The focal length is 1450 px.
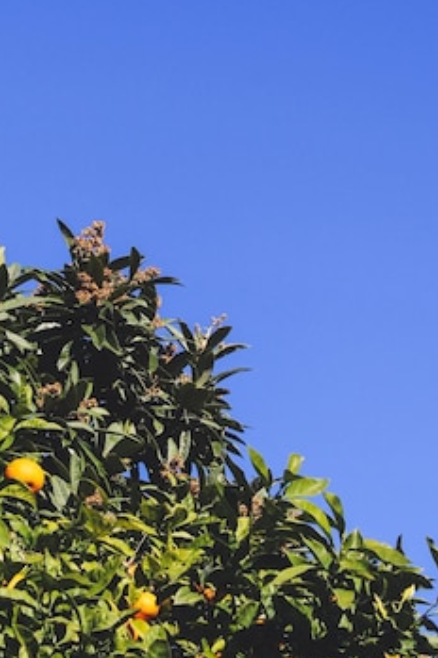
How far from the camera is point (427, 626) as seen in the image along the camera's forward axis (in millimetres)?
5142

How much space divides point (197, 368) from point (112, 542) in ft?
5.59

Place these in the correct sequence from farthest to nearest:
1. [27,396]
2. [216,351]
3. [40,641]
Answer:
[216,351] → [27,396] → [40,641]

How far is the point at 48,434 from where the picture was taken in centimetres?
581

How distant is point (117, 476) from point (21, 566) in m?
1.18

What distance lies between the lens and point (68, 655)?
460cm

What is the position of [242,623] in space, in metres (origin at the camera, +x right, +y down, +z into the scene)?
(0.08, 0.99, 4.99)

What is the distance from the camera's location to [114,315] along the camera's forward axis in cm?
647

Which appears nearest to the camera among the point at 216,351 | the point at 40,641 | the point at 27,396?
the point at 40,641

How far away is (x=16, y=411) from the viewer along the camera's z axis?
5.56 m

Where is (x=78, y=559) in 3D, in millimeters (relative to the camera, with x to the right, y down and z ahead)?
(-488, 796, 5089)

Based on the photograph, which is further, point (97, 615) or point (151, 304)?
point (151, 304)

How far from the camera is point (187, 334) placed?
6.70 m

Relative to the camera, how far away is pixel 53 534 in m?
5.02

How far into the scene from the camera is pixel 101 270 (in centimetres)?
650

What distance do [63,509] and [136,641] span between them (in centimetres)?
82

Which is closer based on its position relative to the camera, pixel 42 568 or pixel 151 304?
pixel 42 568

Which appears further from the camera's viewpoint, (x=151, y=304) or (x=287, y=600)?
(x=151, y=304)

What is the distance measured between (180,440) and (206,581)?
4.87 ft

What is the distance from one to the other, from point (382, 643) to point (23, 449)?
1488mm

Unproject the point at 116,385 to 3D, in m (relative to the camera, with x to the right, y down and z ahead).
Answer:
(-0.46, 0.25, 6.47)

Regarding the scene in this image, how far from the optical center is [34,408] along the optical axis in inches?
232

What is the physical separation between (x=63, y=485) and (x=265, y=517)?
80 cm
